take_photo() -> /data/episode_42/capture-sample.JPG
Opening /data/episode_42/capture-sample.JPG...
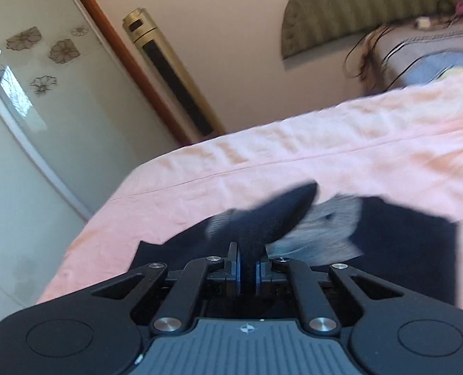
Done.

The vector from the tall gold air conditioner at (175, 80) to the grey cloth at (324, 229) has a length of 38.7 inches.
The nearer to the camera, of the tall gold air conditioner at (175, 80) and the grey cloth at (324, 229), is the grey cloth.
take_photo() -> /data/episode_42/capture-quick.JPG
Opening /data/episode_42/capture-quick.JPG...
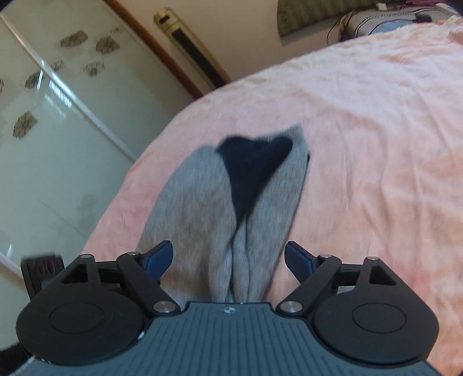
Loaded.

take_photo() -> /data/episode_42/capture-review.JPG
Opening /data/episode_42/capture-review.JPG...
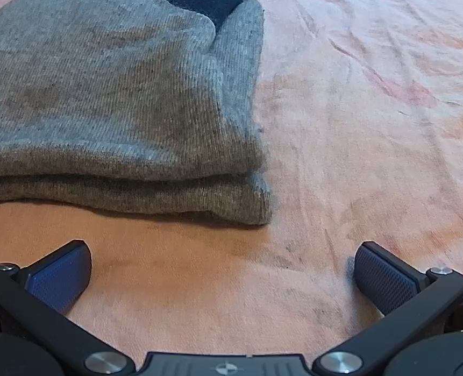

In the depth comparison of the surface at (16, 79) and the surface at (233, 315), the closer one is the surface at (233, 315).
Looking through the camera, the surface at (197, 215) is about 6.0 inches away.
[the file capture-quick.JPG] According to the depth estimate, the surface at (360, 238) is 5.7 inches from the camera.
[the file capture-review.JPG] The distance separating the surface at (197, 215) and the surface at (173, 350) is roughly 2.2 inches.
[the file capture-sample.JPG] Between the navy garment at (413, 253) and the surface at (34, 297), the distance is 40.0 inches.
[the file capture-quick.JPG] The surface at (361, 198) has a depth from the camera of 6.5 inches.
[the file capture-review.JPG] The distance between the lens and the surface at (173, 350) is 4.5 inches.
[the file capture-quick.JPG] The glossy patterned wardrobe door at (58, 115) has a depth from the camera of 26.2 inches.
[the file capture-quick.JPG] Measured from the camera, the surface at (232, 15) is 36.3 inches away.
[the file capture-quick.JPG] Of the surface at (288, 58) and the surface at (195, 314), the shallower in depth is the surface at (195, 314).
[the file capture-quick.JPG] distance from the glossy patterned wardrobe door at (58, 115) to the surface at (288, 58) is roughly 49.7 inches
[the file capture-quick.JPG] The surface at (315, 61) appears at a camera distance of 16.7 inches.
